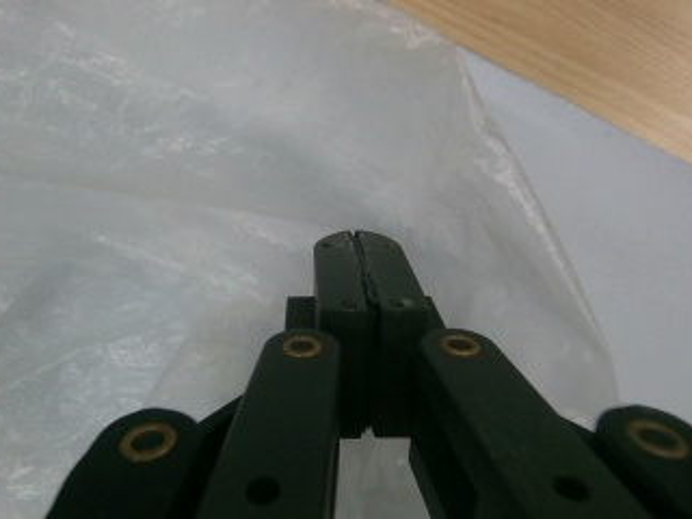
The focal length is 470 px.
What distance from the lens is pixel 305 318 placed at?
0.088 meters

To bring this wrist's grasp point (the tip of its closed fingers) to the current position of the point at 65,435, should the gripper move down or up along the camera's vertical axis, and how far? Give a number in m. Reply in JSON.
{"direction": "down", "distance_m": 0.030}

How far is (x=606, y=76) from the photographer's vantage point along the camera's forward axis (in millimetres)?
162

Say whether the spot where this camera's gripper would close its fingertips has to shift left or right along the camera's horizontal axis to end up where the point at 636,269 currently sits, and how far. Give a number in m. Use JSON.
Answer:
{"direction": "right", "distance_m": 0.068}

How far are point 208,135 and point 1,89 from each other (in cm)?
7.3

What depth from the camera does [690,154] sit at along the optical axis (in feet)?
0.493

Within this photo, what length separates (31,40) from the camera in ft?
0.501

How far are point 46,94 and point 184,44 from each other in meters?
0.047

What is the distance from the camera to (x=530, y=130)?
13.6 centimetres

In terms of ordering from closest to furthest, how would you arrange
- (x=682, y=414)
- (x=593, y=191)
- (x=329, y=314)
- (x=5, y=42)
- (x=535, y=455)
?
(x=535, y=455)
(x=329, y=314)
(x=682, y=414)
(x=593, y=191)
(x=5, y=42)

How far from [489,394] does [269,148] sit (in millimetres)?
98

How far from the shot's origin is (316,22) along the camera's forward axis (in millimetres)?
155

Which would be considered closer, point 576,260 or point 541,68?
point 576,260

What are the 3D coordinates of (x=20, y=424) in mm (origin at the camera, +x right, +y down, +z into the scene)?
(-83, 42, 115)

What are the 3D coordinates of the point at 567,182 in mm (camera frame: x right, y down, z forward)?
(60, -21, 129)

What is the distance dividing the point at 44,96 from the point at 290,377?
13.8cm

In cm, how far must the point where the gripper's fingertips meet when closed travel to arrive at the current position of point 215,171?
5.8

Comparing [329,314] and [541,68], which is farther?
[541,68]

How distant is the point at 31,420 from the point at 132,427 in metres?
0.078

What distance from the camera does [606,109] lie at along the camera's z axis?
157 mm

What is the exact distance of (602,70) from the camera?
0.163m

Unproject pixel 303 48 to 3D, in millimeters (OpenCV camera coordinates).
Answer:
(-14, -70, 154)

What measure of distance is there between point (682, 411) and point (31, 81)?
0.204m

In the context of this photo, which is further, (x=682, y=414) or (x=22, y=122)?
(x=22, y=122)

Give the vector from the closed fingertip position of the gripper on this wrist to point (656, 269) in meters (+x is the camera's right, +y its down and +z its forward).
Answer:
(0.073, -0.004, 0.007)

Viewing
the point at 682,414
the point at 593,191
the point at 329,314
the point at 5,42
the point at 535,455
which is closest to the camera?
the point at 535,455

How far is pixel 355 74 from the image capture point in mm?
149
